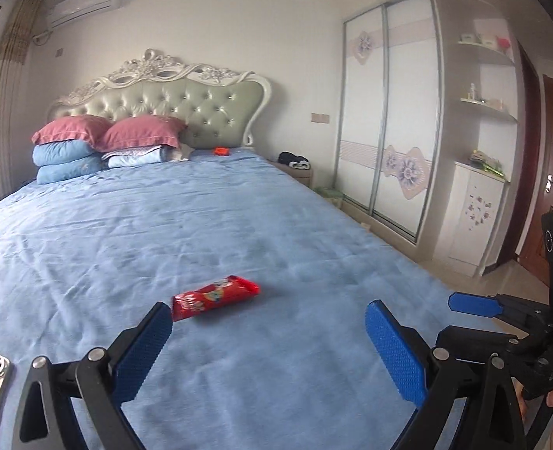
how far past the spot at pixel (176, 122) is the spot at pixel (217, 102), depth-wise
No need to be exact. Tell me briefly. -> Close to 24 cm.
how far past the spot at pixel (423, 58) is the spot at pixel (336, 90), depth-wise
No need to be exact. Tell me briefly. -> Close to 96 cm.
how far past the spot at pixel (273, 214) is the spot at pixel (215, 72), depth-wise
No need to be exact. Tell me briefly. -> Close to 107 cm.
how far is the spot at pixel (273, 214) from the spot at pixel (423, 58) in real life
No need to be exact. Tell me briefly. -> Around 160 cm, point to point.
